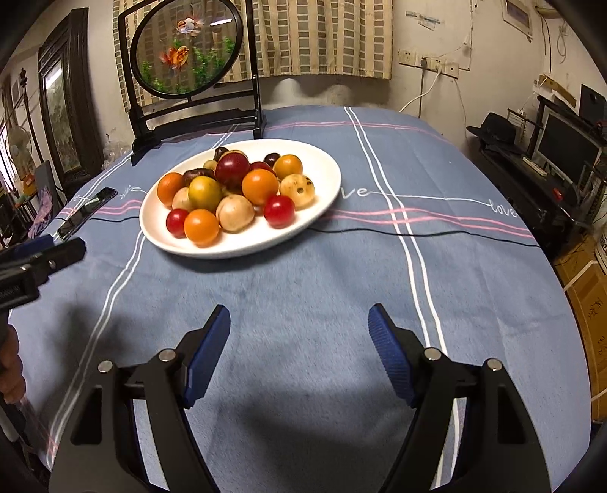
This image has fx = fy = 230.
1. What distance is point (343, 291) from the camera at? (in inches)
The camera is separated from point (343, 291) by 7.2in.
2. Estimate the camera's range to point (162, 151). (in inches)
From the lens, point (162, 151) is about 18.0in away.
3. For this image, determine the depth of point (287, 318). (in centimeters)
Along the camera's viewing axis, point (287, 318) is 17.2cm out.
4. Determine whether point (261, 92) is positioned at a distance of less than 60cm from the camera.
no
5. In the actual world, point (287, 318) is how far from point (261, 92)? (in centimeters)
Point (287, 318) and point (261, 92) sit about 115.5cm from each other.
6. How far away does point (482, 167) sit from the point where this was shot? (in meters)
Measured from the camera, point (482, 167) is 1.049m away.
